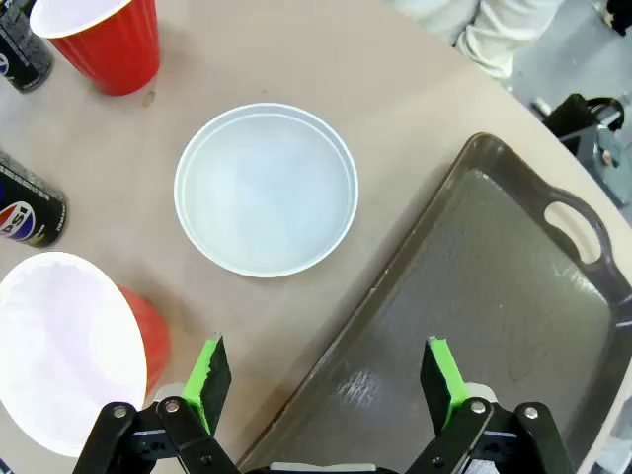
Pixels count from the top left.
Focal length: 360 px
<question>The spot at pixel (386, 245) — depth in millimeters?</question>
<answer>266 millimetres</answer>
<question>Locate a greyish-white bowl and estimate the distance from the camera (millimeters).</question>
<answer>(267, 187), 258 millimetres</answer>
